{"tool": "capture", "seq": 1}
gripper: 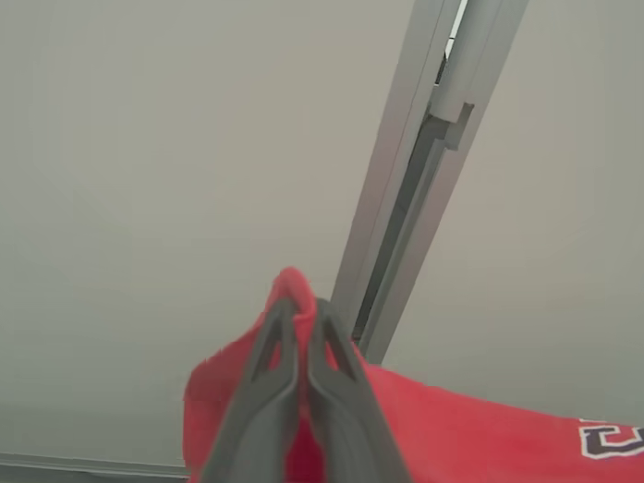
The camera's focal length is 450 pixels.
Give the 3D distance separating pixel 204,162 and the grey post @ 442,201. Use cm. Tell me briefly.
Best guess: 19.0 cm.
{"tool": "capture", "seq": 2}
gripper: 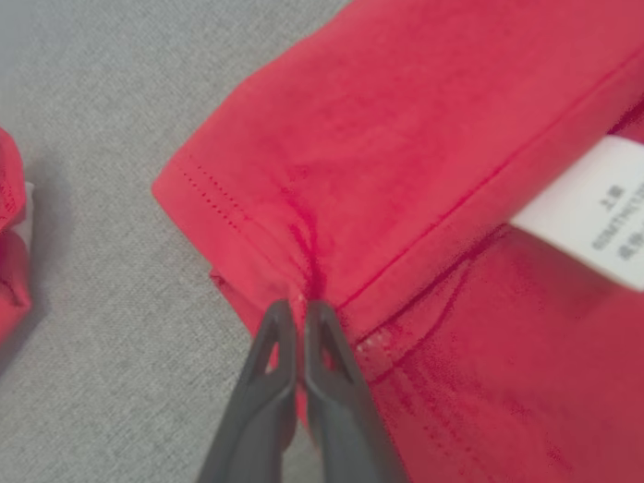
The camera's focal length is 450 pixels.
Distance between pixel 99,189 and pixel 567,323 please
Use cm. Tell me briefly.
My estimate is 16.4 cm.
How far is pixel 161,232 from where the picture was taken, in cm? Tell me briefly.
Roughly 15.7 cm from the viewpoint.
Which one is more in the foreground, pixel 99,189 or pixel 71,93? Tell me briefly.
That would be pixel 99,189.
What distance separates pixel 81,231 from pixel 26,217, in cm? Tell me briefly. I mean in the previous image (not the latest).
My estimate is 3.9 cm.
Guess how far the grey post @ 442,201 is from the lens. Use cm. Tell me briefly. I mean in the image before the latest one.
Approximately 37.8 cm.
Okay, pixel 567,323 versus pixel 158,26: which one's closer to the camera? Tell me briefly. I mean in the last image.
Pixel 567,323, I think.
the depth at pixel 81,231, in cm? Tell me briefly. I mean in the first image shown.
Looks like 33.6 cm.
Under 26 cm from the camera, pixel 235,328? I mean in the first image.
No.
